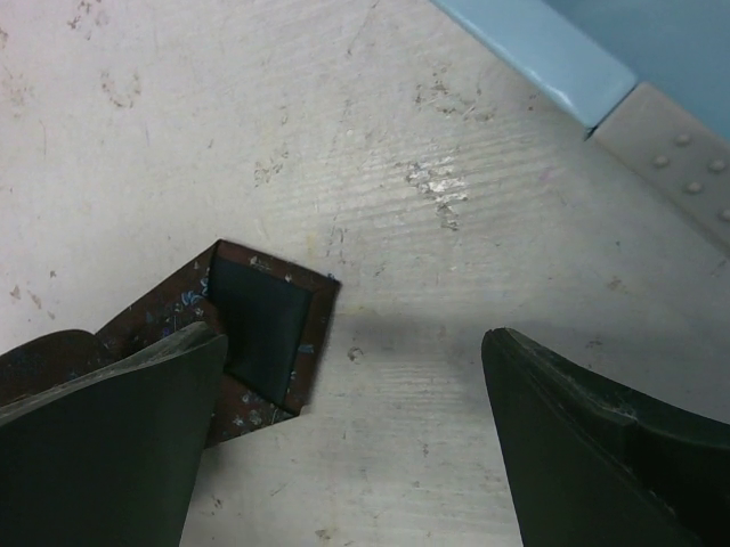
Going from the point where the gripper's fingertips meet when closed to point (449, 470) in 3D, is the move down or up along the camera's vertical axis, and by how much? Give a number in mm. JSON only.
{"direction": "down", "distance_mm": 56}

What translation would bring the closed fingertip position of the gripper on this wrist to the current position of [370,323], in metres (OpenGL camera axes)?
(0.006, -0.001, -0.042)

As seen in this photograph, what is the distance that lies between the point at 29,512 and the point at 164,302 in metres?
0.161

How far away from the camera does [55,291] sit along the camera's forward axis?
0.839 ft

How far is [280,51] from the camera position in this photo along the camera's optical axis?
193 millimetres

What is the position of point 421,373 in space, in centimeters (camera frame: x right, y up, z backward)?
(2.1, -3.7, -18.6)

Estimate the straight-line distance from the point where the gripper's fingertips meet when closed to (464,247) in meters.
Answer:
0.054

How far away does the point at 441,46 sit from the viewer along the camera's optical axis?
0.171 metres

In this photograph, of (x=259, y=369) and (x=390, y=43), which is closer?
(x=390, y=43)

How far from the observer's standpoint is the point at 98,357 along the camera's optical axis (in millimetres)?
192

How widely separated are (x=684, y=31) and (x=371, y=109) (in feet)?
0.328

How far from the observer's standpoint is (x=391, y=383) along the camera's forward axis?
0.626 feet

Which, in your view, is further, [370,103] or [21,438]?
[370,103]

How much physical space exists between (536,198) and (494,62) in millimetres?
48

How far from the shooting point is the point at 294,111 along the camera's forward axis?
7.63 inches

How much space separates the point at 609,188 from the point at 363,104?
3.54 inches

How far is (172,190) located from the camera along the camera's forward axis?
0.722 ft

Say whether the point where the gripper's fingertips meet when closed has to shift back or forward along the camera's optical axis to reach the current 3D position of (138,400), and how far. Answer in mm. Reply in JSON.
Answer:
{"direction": "back", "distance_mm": 56}

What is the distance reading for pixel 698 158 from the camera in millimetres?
76

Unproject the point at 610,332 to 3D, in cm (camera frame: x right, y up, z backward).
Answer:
(8.0, -1.9, -16.1)

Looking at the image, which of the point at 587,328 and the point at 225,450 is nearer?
the point at 587,328

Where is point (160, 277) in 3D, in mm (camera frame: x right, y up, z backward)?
(-95, -2, -228)

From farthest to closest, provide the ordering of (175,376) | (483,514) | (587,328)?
1. (483,514)
2. (587,328)
3. (175,376)

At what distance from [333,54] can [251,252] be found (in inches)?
3.32

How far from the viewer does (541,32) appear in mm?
81

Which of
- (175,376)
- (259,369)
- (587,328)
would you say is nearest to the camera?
(175,376)

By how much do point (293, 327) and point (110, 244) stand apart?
110mm
